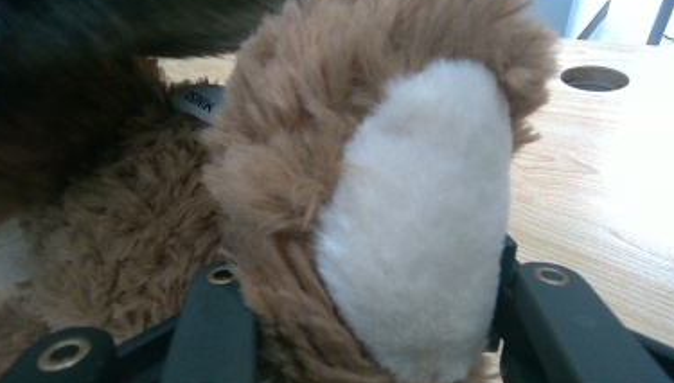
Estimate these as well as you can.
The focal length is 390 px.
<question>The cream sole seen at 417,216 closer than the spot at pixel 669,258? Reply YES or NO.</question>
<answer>YES</answer>
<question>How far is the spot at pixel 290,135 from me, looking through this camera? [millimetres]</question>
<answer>~70 millimetres</answer>
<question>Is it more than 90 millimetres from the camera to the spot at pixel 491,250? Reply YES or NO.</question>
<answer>NO</answer>
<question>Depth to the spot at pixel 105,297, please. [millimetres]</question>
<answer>~97 millimetres</answer>
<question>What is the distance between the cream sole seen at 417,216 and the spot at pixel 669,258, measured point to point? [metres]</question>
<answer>~0.196 metres</answer>
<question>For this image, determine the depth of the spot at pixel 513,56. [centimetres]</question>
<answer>~6.7 centimetres</answer>
